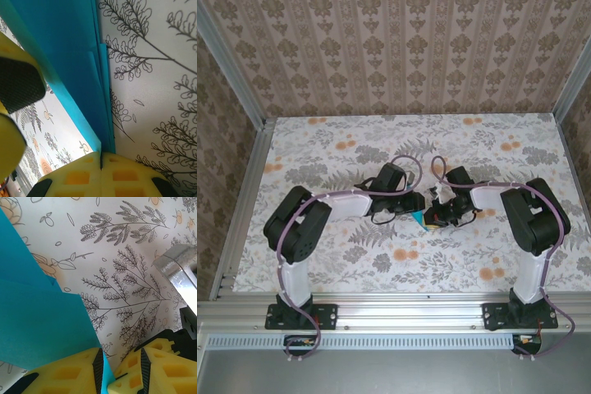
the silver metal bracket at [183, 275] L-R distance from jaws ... 33 mm to the right.
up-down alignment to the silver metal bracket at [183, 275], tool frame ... 45 mm up.
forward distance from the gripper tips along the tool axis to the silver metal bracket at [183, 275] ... 12 mm.
